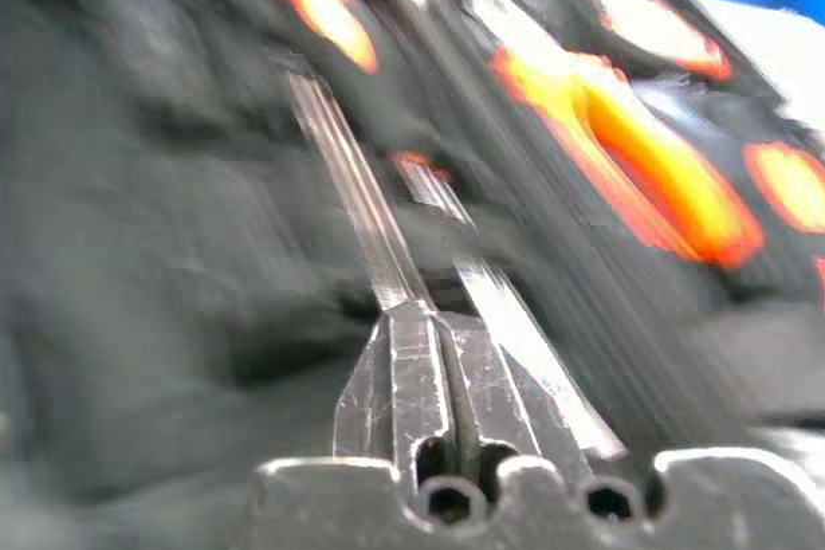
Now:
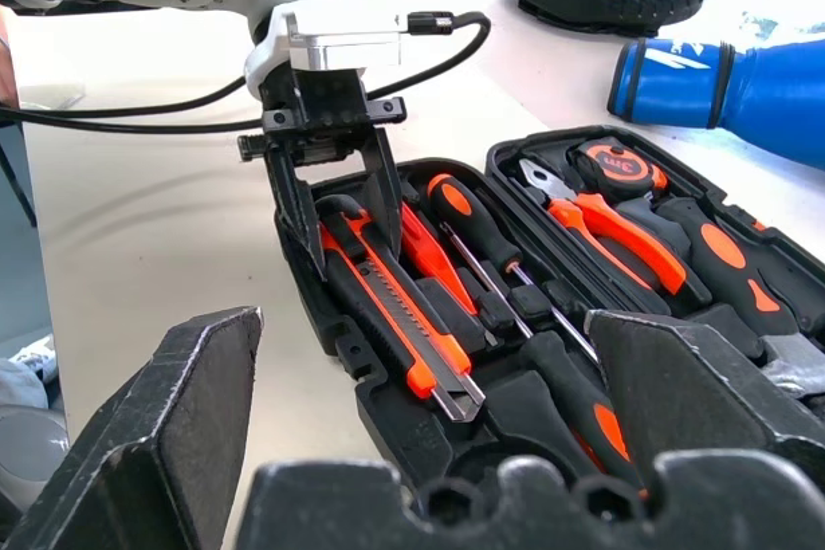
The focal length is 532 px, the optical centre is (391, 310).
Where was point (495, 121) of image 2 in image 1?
out of view
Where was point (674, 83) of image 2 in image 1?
out of view
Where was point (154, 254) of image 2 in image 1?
out of view
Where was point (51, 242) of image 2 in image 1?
out of view
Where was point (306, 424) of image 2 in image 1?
out of view
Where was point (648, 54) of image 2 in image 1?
out of view
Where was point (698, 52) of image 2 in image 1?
out of view
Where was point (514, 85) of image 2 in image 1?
out of view
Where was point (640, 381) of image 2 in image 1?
on the gripper
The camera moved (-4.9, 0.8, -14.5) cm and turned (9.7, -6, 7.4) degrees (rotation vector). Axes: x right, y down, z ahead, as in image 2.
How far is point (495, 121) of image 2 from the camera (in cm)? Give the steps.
In image 1: out of view, so can't triangulate
Depth by eye ≈ 41.6 cm
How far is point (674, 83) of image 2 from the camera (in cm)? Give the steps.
In image 1: out of view, so can't triangulate
Depth by eye ≈ 39.8 cm
